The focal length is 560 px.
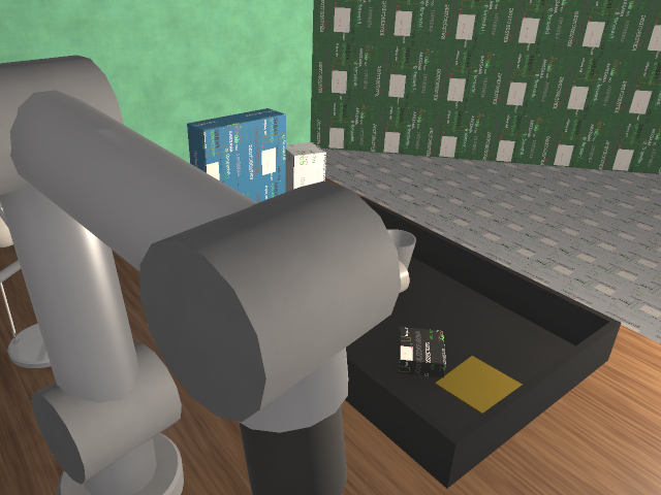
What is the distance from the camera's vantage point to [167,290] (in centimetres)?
29.5

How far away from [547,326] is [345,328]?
764 millimetres

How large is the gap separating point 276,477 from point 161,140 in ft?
3.693

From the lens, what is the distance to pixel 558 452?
741mm

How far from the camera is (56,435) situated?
563 mm

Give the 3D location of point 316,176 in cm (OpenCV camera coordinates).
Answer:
(-3.0, -15.0, 119.1)

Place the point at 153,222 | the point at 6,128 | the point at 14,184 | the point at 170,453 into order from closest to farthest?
the point at 153,222
the point at 6,128
the point at 14,184
the point at 170,453

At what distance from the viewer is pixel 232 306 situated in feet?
0.851

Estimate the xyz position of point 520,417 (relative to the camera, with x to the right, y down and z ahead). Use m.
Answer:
(0.252, 0.226, 0.747)

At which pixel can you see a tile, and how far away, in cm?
[477, 385], 83.6 cm

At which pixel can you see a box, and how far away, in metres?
(421, 352), 0.855 metres

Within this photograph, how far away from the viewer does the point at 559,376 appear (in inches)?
30.94

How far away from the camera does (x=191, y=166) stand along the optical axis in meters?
0.377

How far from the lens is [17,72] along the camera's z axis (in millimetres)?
442

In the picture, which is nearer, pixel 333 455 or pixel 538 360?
pixel 333 455

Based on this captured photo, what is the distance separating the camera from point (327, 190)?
1.103 feet

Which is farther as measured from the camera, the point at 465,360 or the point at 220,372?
the point at 465,360

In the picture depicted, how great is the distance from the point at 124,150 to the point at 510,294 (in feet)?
2.628

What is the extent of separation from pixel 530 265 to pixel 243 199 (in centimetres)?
251.9
